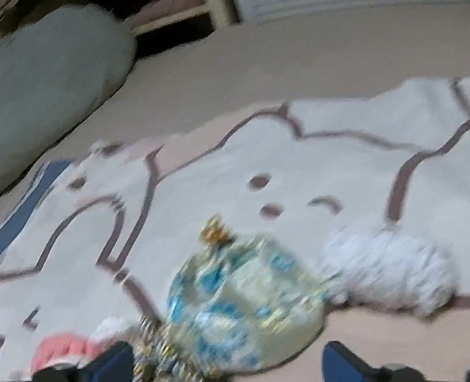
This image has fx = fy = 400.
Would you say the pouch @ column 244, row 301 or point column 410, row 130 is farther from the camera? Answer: point column 410, row 130
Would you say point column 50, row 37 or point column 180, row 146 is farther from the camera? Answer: point column 50, row 37
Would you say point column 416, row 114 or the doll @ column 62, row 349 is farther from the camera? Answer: point column 416, row 114
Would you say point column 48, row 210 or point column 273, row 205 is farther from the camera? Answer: point column 48, row 210
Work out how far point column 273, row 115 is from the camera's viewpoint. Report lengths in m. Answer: 0.45
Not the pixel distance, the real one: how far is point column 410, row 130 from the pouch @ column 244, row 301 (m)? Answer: 0.25
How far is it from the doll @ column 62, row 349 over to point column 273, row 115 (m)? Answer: 0.34
